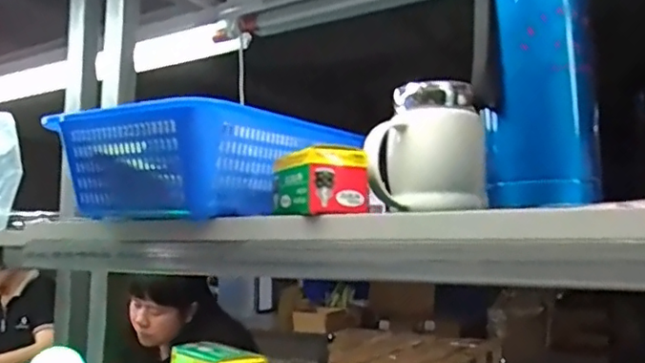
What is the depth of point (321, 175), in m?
0.478
